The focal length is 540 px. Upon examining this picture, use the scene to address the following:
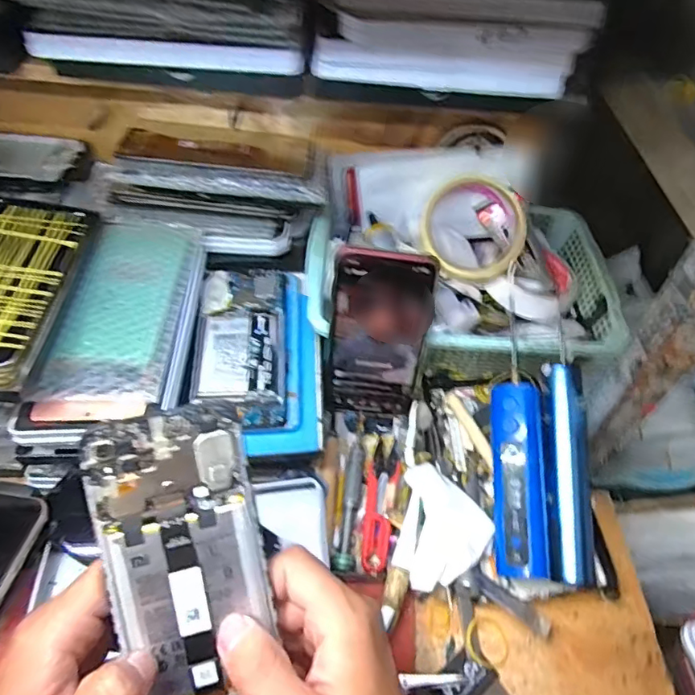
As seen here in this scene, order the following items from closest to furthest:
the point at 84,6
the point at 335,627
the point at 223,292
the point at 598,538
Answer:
1. the point at 335,627
2. the point at 84,6
3. the point at 598,538
4. the point at 223,292

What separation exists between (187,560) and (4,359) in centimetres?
19.4

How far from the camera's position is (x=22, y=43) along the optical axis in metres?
0.358

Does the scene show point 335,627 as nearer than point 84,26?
Yes

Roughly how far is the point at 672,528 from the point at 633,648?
17.1cm

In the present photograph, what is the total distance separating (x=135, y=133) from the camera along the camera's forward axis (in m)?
0.465

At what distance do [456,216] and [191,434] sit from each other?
0.355 meters

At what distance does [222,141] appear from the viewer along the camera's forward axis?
0.464m

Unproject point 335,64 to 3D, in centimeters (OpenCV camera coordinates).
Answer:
(-0.8, -20.0, 37.3)

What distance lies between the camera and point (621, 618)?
0.369 metres

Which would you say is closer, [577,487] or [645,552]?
[577,487]

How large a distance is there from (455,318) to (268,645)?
0.285 metres

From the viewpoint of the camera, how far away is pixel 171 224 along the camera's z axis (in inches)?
18.07

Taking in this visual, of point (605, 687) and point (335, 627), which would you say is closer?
point (335, 627)

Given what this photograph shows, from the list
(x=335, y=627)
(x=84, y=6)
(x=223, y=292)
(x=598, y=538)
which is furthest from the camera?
(x=223, y=292)

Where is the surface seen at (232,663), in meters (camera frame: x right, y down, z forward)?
(-0.051, 0.142, 0.251)

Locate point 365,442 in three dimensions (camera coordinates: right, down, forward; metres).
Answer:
(0.015, 0.076, 0.436)

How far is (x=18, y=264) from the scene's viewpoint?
1.313 ft

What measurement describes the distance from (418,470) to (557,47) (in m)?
0.311

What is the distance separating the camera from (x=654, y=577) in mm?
470

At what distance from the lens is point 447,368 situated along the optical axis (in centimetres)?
46.6

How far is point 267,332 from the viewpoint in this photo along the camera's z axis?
17.45 inches

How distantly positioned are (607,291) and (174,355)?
0.370 meters
